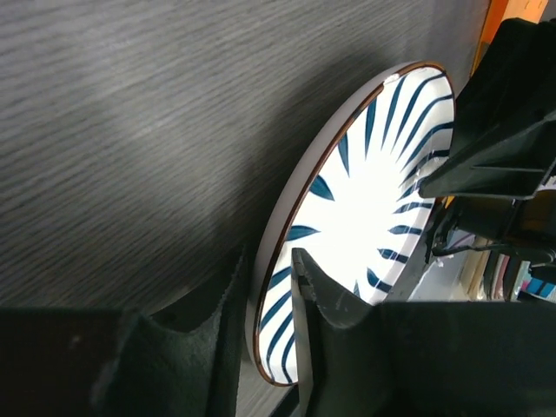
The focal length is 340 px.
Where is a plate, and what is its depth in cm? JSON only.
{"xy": [350, 206], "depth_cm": 19.7}
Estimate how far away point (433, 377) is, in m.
0.031
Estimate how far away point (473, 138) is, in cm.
25.2
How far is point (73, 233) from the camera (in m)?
0.090
